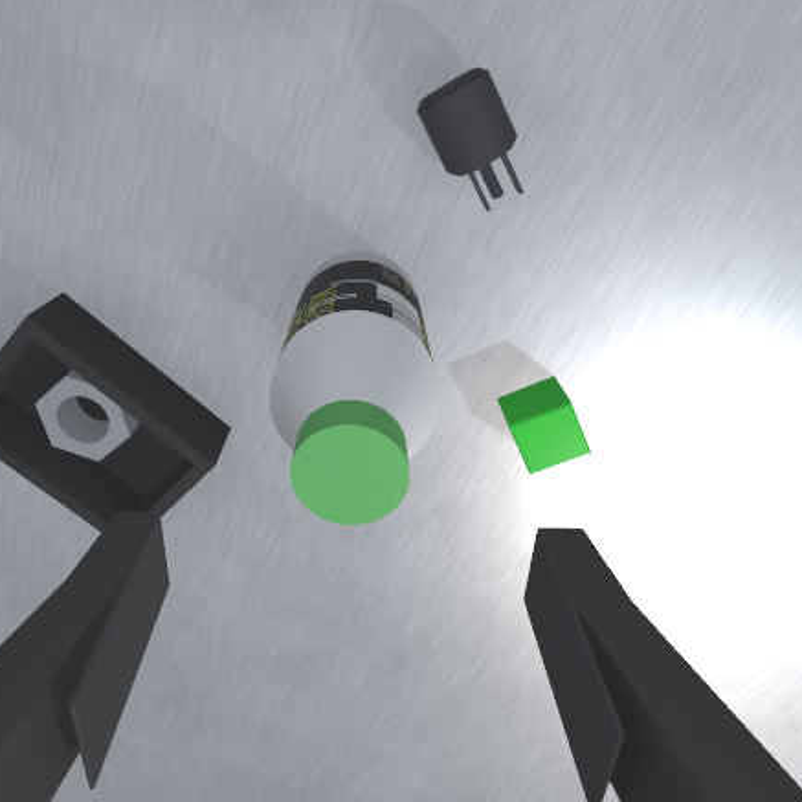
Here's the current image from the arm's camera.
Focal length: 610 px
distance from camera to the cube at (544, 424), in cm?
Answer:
25.5 cm
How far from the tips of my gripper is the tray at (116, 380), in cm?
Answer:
18.0 cm
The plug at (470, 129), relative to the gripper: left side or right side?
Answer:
right
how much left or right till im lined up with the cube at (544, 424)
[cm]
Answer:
right 8.1 cm
